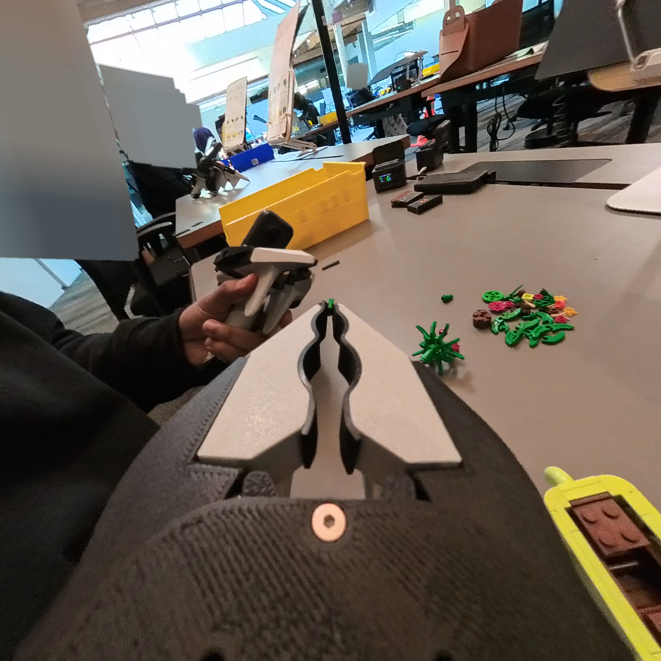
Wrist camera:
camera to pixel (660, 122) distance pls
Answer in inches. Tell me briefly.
Looks like 83.7 in.
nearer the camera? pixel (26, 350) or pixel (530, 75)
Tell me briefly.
Pixel (26, 350) is closer to the camera.
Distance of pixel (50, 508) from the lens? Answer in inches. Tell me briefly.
6.7 in from the camera.
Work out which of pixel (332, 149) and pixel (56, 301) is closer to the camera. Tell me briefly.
It's pixel (332, 149).
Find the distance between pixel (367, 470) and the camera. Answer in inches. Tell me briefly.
Estimated at 2.9 in.
